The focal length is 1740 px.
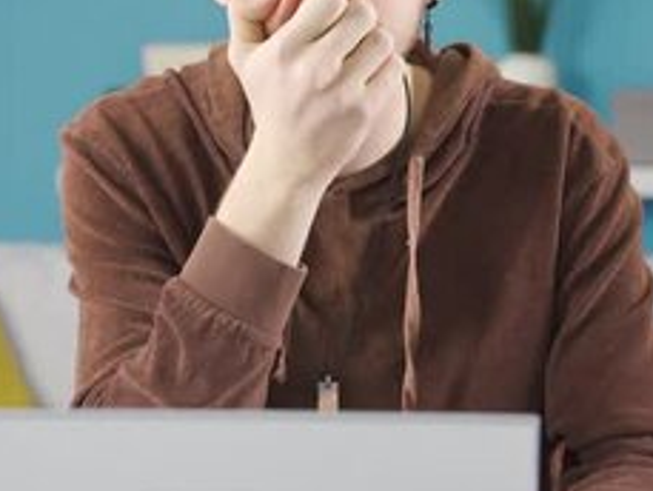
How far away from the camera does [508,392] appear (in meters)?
1.36

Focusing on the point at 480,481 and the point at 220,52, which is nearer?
the point at 480,481

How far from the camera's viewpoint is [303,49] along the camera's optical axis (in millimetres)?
1211

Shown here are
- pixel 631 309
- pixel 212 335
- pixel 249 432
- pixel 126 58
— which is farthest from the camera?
pixel 126 58

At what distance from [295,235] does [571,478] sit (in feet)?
0.99

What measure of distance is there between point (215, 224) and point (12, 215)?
2517 mm

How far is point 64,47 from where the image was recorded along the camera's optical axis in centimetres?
353

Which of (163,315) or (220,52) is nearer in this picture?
(163,315)

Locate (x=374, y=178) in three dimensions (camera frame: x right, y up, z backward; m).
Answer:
(0.04, 0.05, -1.35)

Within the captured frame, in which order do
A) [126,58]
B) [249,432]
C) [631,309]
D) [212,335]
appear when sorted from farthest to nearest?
[126,58], [631,309], [212,335], [249,432]

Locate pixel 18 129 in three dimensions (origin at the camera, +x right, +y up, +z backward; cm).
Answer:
(-63, 24, -357)

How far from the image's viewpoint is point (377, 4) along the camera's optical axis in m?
1.28

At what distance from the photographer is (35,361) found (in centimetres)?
281

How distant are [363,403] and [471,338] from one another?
0.10 m

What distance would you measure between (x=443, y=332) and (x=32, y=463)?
2.03 feet

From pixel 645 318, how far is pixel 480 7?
2.19 metres

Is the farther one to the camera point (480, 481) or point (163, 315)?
point (163, 315)

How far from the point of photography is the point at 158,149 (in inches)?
54.7

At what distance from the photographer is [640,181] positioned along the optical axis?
324 centimetres

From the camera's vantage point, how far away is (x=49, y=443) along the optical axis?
769 millimetres

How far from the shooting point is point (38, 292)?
9.30 feet

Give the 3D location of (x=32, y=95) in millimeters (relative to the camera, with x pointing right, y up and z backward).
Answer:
(-598, 305, -3547)

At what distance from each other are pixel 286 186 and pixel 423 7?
0.93 ft
